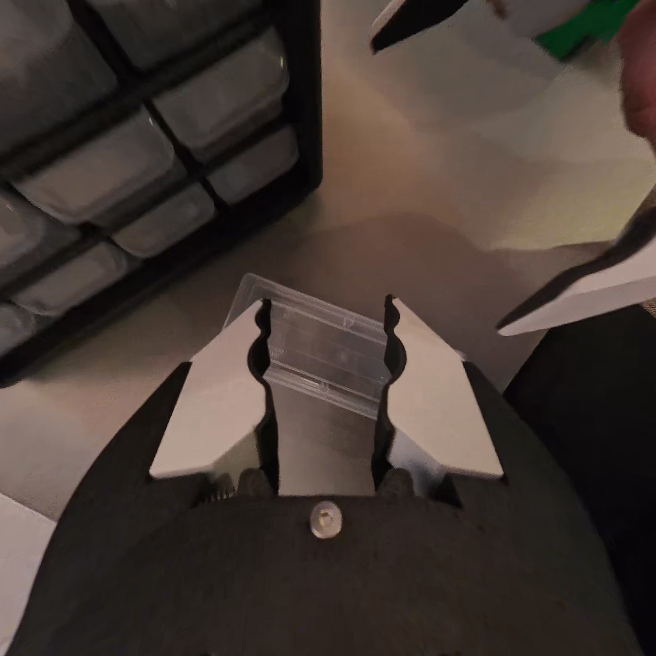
Q1. Determine whether the spot at (519, 220) is positioned at a distance of less than 10 centimeters from the camera.
A1. No.

Q2. Please estimate how far the spot at (101, 468) lies from the spot at (303, 655). In cm, please. Just the number.
A2. 5.4

Q3. Range to the spot at (587, 97)? In cm, please. Just the number.
A3. 22.2

Q4. Please report the distance between the lens and the spot at (56, 84). In cm, please. Just the number.
A4. 8.5

Q5. At what distance from the camera does the spot at (178, 148) appear? In cm, please. Just the number.
A5. 12.7

Q6. Looking at this photo, what's the depth of the spot at (54, 477)? In cm, please. Just the number.
A6. 19.1

